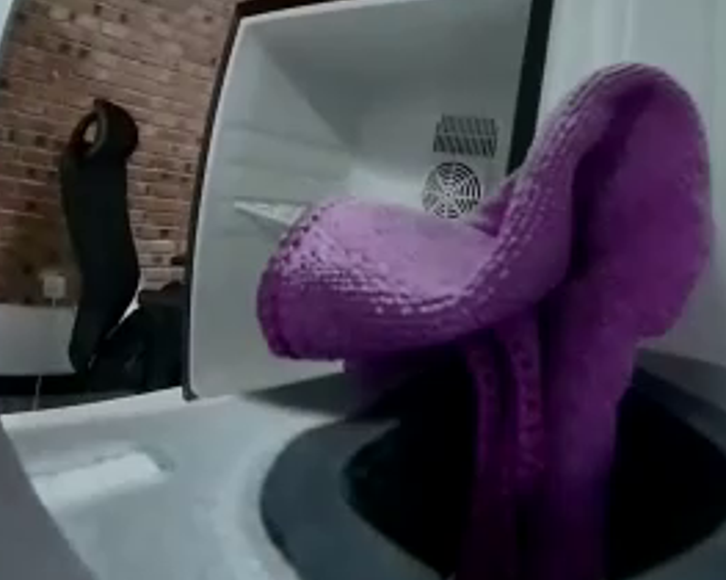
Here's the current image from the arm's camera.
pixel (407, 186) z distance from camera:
49 centimetres
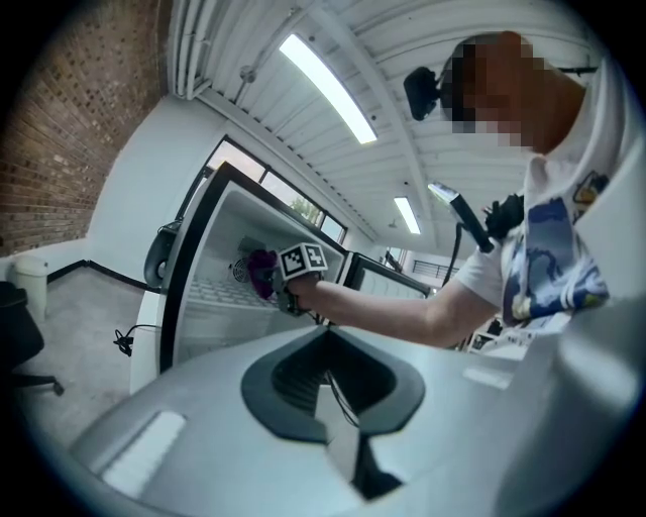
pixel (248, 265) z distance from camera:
40 centimetres
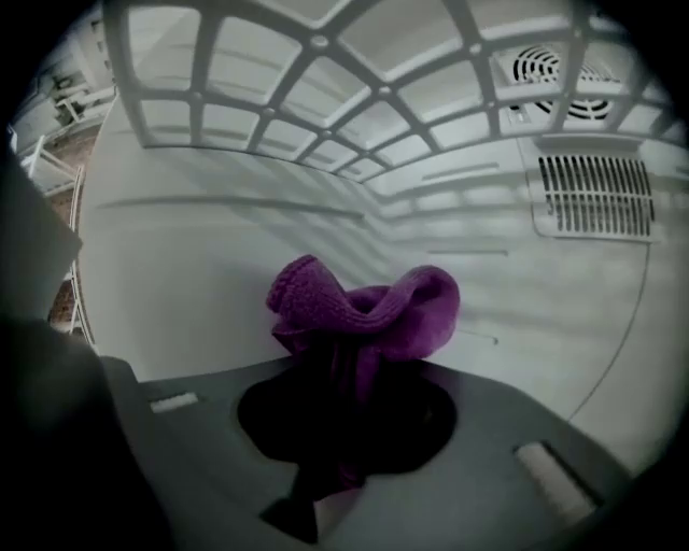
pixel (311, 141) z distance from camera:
7 centimetres
